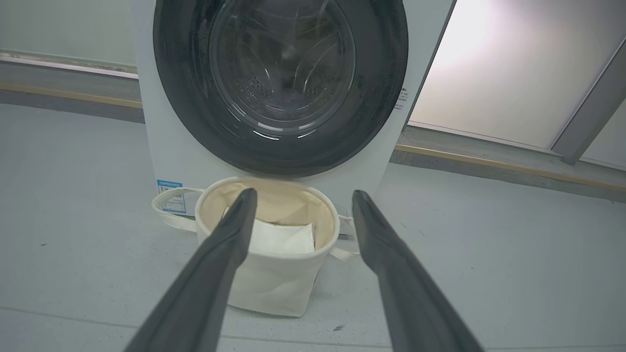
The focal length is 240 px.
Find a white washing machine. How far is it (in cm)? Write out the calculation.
Location: (279, 81)
Opposite edges: (143, 107), (411, 107)
Apparent size = 411 - 143 = 268 px
Physical size: about 60.1 cm
Distance from the camera = focal length * physical size / apparent size = 240 * 60.1 / 268 = 53.8 cm
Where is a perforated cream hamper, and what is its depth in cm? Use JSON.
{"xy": [275, 276], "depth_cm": 44.4}
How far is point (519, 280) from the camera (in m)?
0.765
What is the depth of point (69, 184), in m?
0.768
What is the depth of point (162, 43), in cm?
43.5
